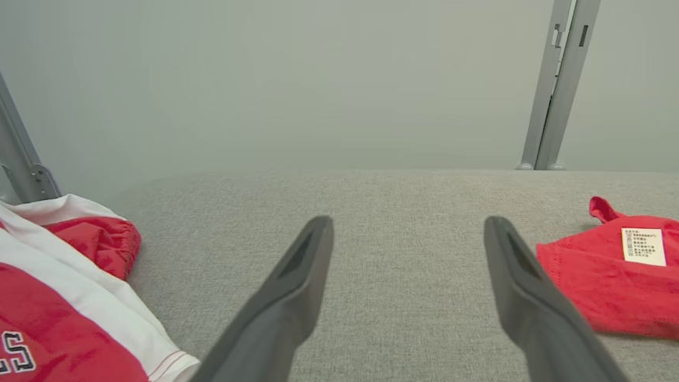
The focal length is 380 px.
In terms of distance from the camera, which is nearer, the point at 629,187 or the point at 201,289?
the point at 201,289

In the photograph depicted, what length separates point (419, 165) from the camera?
0.750 meters

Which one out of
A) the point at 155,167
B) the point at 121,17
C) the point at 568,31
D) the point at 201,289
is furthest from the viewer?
the point at 155,167

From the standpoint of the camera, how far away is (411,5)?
0.615 m

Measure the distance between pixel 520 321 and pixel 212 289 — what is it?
0.252 meters

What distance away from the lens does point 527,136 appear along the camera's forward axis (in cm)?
70.1

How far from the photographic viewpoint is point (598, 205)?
0.296 m

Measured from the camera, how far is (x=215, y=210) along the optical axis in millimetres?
386

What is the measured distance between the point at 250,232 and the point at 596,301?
274 millimetres

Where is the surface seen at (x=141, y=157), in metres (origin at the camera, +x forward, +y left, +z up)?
(0.797, 0.383, 0.065)

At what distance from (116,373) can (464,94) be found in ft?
2.089

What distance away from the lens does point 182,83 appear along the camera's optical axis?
716mm

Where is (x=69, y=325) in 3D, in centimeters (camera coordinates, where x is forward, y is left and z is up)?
(23.8, 15.8, -7.9)

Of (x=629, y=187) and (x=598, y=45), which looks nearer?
(x=629, y=187)

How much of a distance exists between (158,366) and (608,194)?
1.383 feet

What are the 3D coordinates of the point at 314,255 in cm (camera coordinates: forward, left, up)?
(8.9, 0.5, -1.5)

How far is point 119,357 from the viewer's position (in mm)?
226

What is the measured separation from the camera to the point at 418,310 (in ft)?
0.817

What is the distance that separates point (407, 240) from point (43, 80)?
753mm

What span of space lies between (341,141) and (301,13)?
227 mm

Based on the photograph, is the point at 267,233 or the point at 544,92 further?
the point at 544,92

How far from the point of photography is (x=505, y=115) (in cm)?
68.6

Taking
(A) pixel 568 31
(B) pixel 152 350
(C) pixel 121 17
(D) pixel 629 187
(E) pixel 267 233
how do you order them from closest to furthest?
(B) pixel 152 350, (E) pixel 267 233, (D) pixel 629 187, (A) pixel 568 31, (C) pixel 121 17
